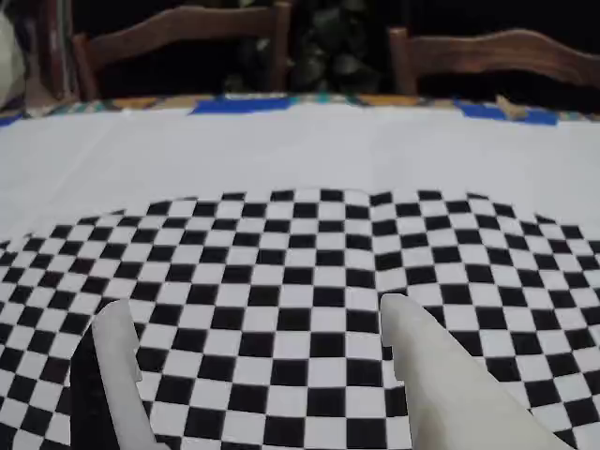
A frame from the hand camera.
Of the spot at [58, 298] and the spot at [551, 252], the one nearer the lens is the spot at [58, 298].
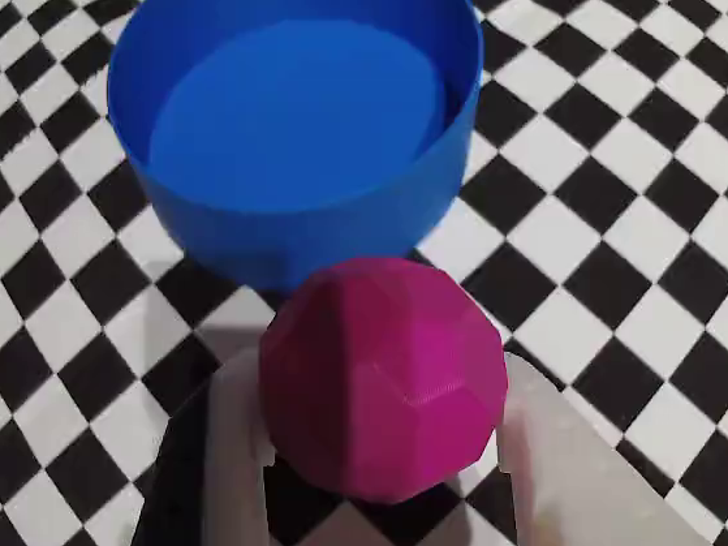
Of the spot at [315, 54] and the spot at [136, 507], the one nearer the lens is the spot at [136, 507].
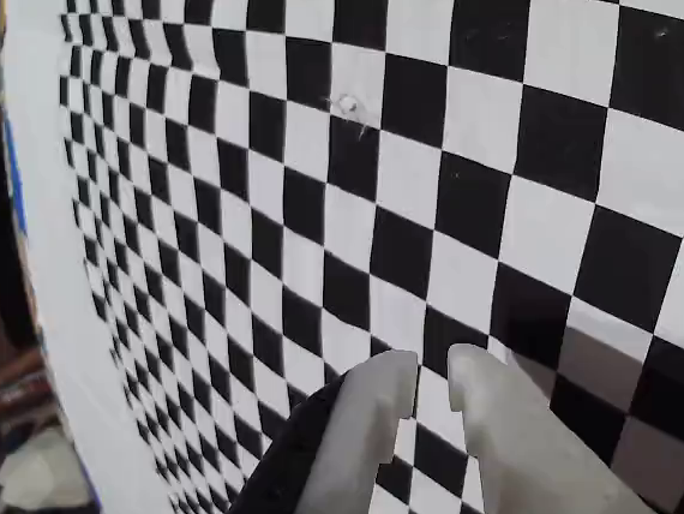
Of the spot at [613, 89] and the spot at [64, 157], the one nearer the lens is the spot at [613, 89].
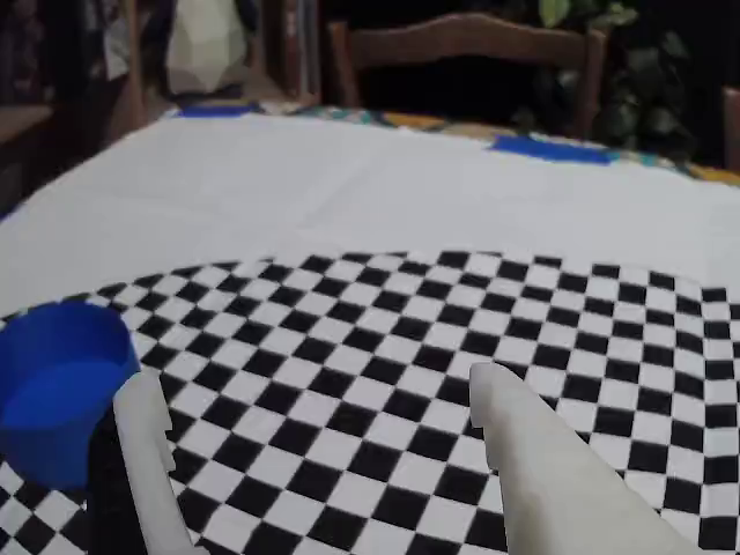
Of the spot at [75, 409] and the spot at [79, 423], the one nearer the lens is the spot at [79, 423].
